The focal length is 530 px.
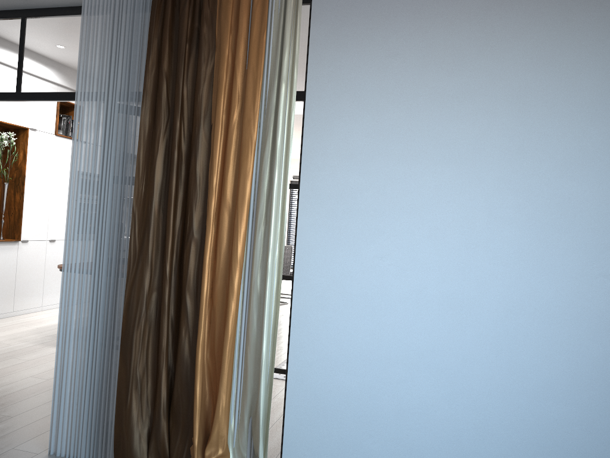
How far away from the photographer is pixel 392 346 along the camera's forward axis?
2.58m

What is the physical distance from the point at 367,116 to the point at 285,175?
508 mm

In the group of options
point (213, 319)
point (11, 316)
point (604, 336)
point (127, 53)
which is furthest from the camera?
point (11, 316)

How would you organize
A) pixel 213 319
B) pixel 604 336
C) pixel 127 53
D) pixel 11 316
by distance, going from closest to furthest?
pixel 604 336
pixel 213 319
pixel 127 53
pixel 11 316

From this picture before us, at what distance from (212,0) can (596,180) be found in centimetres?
210

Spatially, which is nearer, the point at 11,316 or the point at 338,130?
the point at 338,130

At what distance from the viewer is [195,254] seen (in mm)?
2757

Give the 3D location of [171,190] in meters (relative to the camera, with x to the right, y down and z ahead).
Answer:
(-0.69, -0.13, 2.74)

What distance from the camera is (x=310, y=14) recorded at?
2.97 metres

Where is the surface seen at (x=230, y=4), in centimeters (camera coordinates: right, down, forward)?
(-39, -110, 277)

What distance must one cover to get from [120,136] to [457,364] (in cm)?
216

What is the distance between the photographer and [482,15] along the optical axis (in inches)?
99.3

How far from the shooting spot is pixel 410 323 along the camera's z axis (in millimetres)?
2563

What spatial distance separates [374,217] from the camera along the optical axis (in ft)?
8.61

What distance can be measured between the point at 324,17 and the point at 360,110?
1.74 feet

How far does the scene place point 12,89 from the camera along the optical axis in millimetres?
3515

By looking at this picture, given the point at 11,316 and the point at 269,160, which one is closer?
the point at 269,160

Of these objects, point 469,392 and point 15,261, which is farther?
point 15,261

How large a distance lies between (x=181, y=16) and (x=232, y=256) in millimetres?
1294

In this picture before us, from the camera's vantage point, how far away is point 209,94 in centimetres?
280

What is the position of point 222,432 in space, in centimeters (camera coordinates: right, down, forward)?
(-41, 108, 262)

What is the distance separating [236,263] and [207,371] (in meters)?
0.59

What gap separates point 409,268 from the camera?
2572 millimetres
